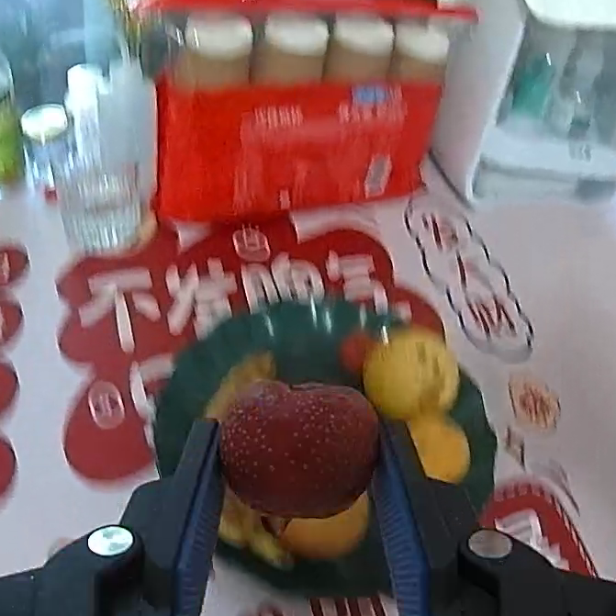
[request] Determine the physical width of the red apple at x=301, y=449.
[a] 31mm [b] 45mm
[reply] a
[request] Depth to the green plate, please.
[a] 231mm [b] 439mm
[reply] b
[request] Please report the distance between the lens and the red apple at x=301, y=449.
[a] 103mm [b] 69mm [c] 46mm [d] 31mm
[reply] a
